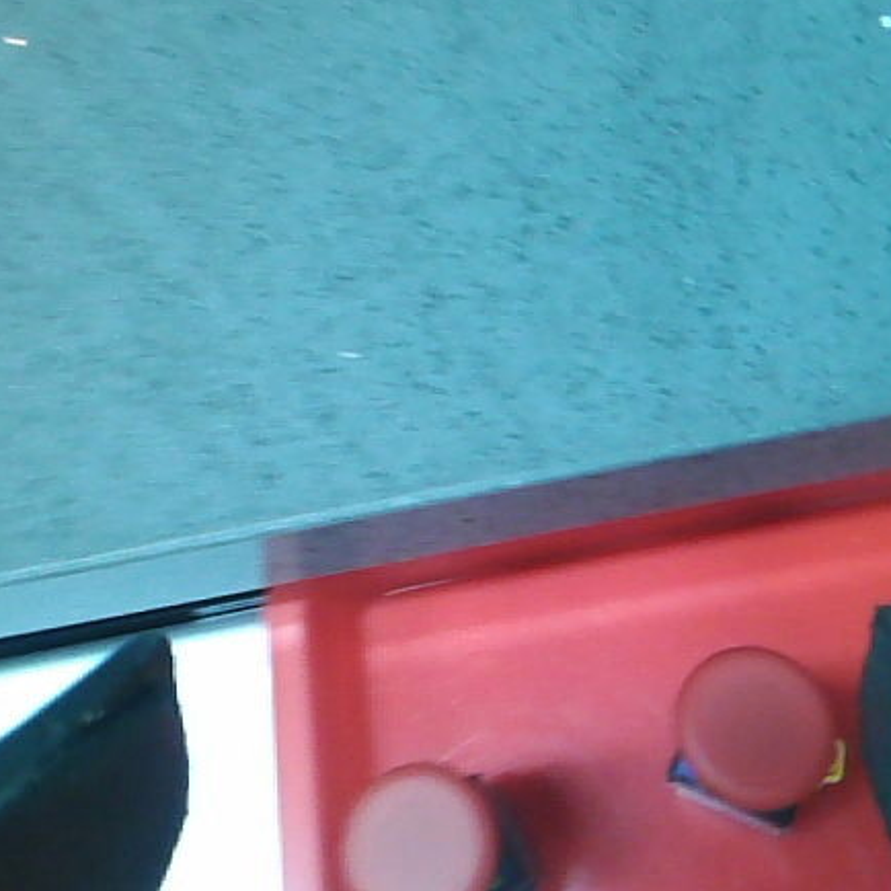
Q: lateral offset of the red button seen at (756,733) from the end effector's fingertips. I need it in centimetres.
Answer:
5.3 centimetres to the right
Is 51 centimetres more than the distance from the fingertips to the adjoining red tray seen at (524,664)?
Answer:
yep
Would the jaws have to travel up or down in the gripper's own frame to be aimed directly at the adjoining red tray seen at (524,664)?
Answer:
down
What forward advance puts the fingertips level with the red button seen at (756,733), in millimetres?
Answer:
98 millimetres
